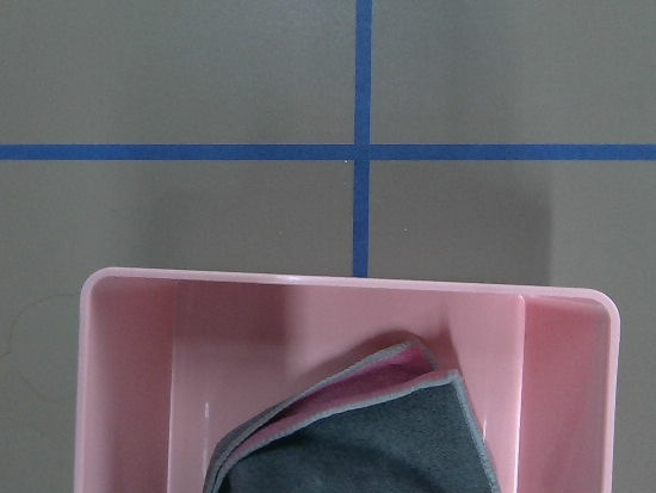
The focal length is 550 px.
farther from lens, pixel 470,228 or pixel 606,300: pixel 470,228
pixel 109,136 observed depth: 362 mm
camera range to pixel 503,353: 349 mm
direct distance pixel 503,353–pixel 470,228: 82 mm
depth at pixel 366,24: 350 mm
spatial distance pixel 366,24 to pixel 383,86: 41 mm
